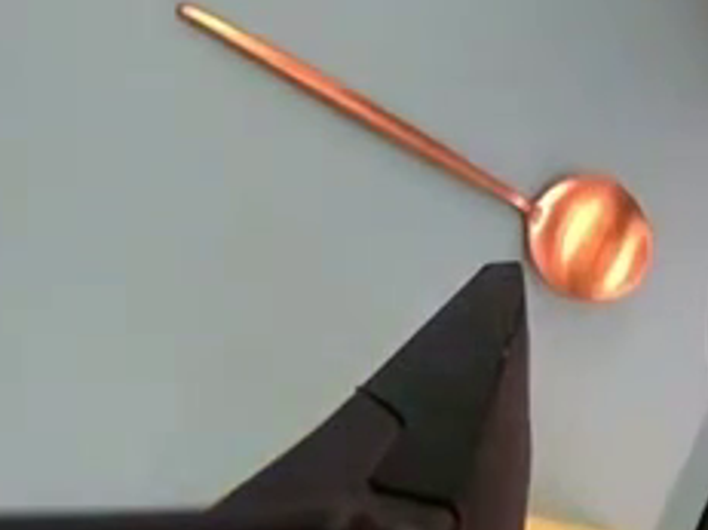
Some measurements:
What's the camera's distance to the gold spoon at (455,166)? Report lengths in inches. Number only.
14.0
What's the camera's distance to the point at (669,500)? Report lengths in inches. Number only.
18.2
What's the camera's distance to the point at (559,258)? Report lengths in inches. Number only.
14.9
